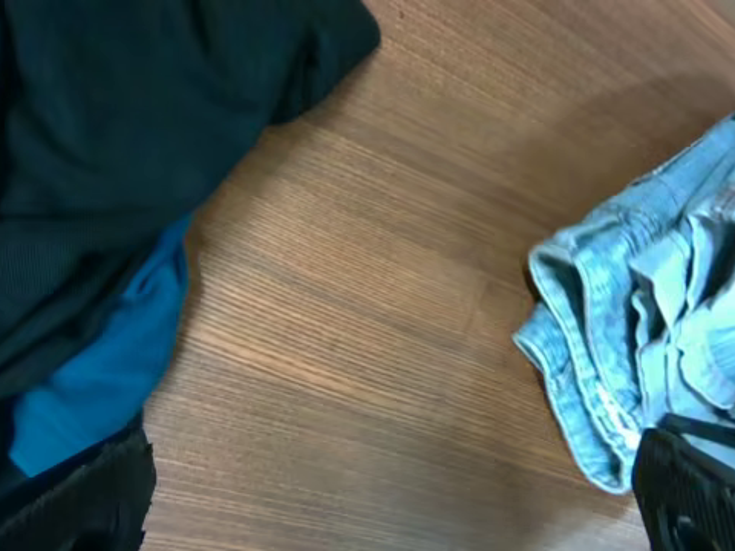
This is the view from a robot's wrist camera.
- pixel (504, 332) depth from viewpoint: 31.3 centimetres
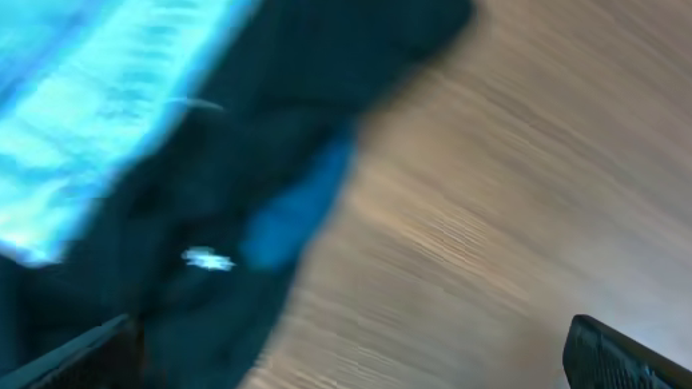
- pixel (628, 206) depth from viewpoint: 39.4 centimetres
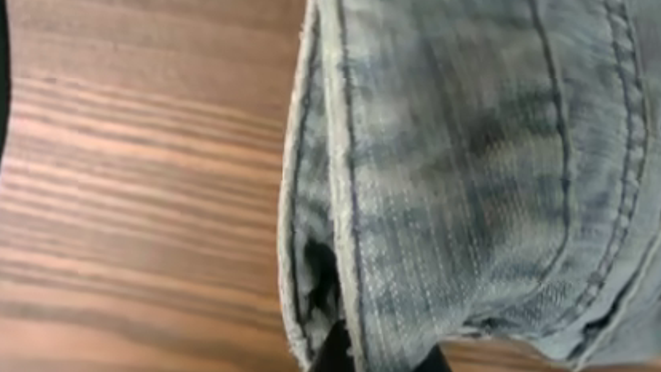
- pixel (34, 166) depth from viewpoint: 22.0 centimetres
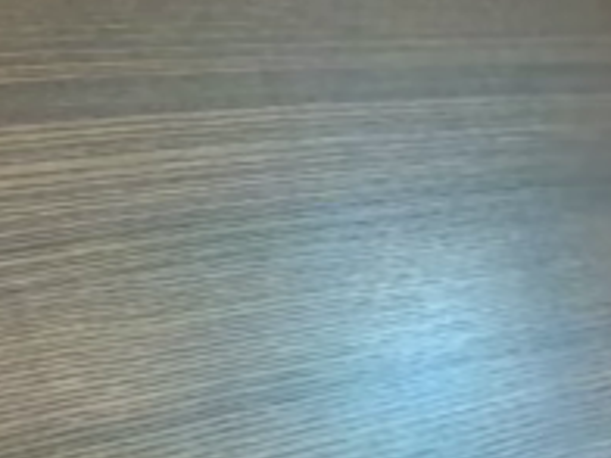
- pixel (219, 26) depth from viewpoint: 35.4 centimetres
